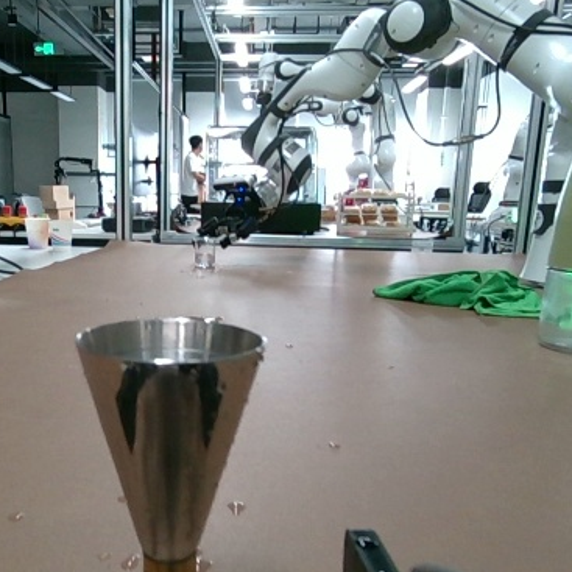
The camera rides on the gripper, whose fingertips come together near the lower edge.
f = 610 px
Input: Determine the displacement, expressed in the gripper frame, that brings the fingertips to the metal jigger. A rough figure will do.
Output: right 0 cm, up 5 cm and back 3 cm
